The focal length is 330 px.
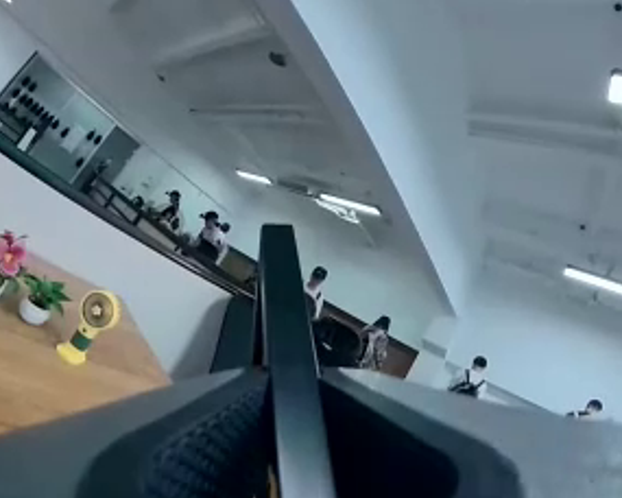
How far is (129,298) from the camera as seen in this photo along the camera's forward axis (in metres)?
1.087

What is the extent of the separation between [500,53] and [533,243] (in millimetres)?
2768

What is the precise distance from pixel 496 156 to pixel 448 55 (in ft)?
4.262

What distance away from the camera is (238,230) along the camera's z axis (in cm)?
604.9

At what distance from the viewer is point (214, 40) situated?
11.674ft

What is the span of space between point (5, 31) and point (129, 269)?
5.748 m

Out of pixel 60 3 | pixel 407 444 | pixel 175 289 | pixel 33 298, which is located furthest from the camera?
pixel 60 3

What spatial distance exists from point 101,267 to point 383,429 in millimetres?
1142

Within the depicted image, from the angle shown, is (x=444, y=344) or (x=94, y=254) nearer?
(x=94, y=254)

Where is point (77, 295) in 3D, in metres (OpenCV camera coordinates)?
(-0.645, 0.147, 0.796)

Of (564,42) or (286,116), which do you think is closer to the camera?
(564,42)

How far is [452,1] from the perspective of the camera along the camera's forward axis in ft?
6.448

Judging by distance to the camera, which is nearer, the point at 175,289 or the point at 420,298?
the point at 175,289

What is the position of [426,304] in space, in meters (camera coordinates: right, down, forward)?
(1.720, 0.848, 4.831)

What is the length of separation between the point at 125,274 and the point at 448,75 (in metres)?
2.720

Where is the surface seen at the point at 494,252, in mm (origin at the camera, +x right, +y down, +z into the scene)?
(2721, 95, 4618)

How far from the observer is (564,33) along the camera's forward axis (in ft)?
5.639

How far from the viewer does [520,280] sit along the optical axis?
14.323 ft

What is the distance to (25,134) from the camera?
160.95 inches

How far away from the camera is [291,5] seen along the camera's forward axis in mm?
1204

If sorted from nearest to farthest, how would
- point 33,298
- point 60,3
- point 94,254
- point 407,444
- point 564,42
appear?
point 407,444
point 33,298
point 94,254
point 564,42
point 60,3

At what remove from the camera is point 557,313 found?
156.44 inches

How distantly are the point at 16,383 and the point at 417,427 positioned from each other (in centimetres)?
57.1
